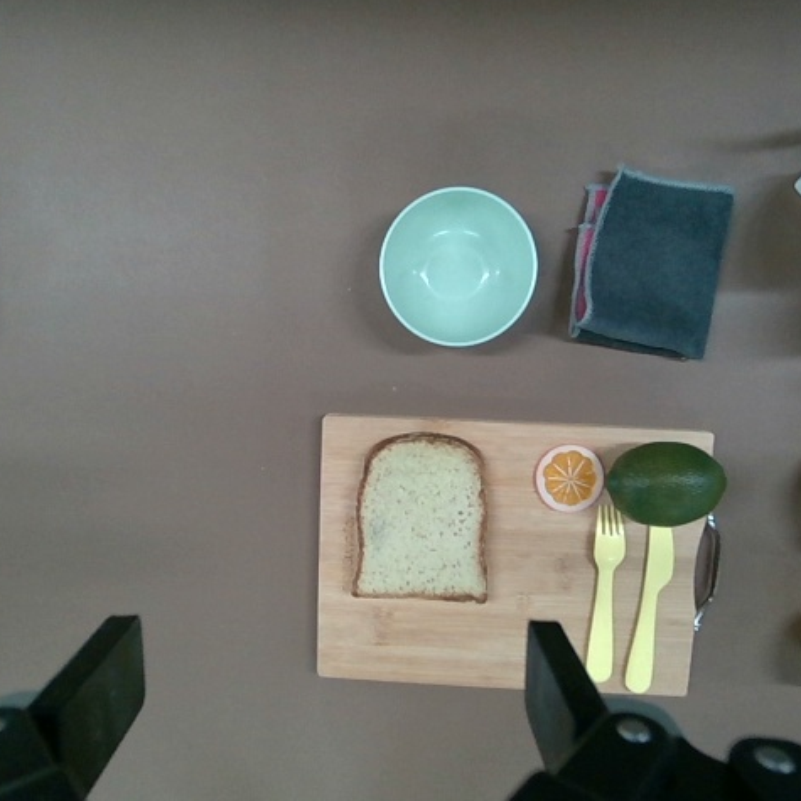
### Looking at the blue bowl, how wide is it, in m? Answer in a sentence.
The blue bowl has a width of 0.121 m.

### The orange slice is how far from the camera, in m? Answer in a sentence.
From the viewpoint of this photo, the orange slice is 0.549 m away.

### distance the blue bowl seen at x=459, y=252 and the orange slice seen at x=569, y=479
In m, please. Answer in a sentence.
Going straight from the blue bowl seen at x=459, y=252 to the orange slice seen at x=569, y=479 covers 0.211 m.

